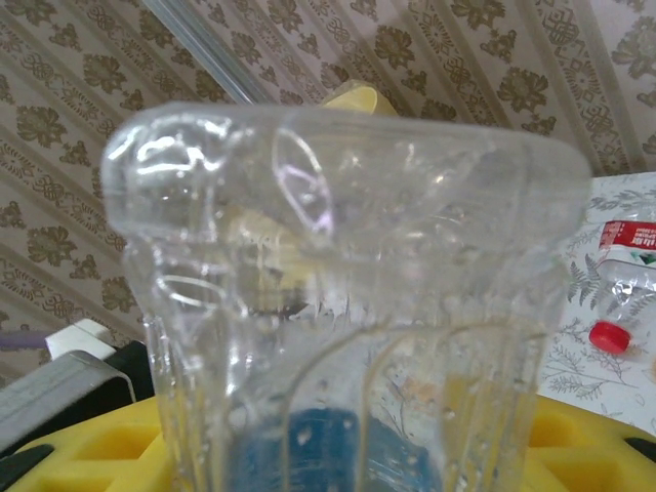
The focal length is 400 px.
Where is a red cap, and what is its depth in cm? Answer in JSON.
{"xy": [609, 337], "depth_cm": 38.0}
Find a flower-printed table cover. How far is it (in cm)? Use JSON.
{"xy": [613, 386], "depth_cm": 38.4}
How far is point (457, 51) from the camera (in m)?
0.548
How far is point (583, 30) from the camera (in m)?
0.448
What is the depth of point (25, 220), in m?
0.627
